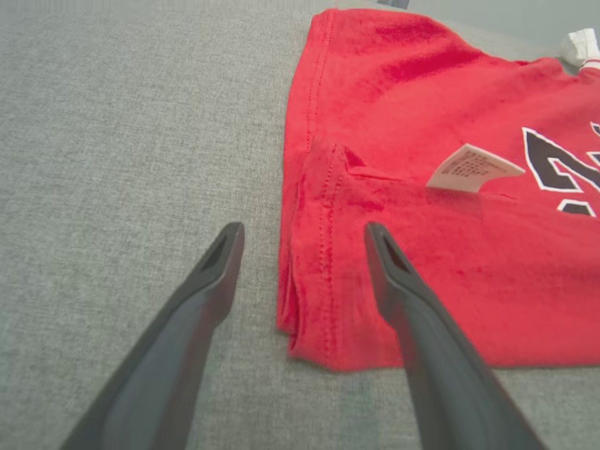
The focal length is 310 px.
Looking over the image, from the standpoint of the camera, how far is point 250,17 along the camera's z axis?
235 millimetres

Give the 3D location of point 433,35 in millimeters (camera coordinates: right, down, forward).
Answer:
(95, -134, 207)

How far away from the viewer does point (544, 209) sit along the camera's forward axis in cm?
14.7

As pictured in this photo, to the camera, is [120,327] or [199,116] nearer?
[120,327]

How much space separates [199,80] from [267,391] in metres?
0.17

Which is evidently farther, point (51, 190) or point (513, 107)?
point (513, 107)

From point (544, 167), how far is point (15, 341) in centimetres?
26.0

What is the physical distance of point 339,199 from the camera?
128mm

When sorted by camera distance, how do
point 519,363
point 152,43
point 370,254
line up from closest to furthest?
point 370,254, point 519,363, point 152,43

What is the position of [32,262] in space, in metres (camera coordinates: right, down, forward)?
(-0.099, 0.014, 0.108)

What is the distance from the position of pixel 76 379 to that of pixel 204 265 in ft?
0.20

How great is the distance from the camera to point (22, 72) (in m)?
0.16

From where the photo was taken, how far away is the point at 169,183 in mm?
134

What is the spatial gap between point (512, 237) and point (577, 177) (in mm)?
90

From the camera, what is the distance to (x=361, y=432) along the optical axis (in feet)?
0.34

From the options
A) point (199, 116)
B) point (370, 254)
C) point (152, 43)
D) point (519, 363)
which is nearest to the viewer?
point (370, 254)

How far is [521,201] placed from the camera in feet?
0.48

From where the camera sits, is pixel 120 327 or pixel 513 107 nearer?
pixel 120 327

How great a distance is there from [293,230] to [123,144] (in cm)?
9.3

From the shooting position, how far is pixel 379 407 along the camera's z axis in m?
0.11

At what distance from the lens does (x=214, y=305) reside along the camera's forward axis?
7.8 cm

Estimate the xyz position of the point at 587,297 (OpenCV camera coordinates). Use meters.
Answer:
(0.123, 0.031, 0.128)

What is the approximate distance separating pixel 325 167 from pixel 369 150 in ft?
0.14
